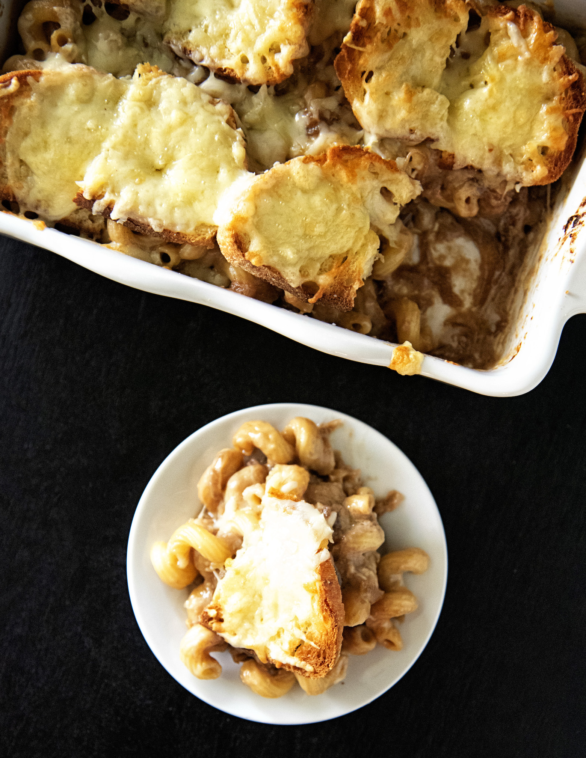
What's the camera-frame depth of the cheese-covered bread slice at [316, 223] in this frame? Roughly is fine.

0.36 metres

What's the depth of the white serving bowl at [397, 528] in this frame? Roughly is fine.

0.45 metres

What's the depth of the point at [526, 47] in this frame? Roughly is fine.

0.36 metres

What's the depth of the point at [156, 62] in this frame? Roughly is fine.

0.38 metres

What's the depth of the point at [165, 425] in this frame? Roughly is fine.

0.46 metres

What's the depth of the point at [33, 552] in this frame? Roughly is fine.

0.47 metres

